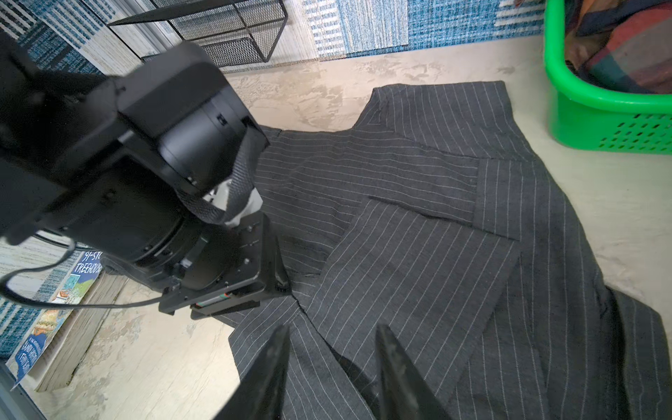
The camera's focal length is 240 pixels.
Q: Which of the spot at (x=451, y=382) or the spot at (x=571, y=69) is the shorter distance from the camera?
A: the spot at (x=451, y=382)
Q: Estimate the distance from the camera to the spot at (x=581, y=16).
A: 250 mm
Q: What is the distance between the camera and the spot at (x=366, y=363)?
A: 233 mm
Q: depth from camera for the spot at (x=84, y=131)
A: 111 mm
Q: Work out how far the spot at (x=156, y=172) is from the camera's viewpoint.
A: 130 mm
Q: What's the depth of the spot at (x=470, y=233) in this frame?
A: 263 mm
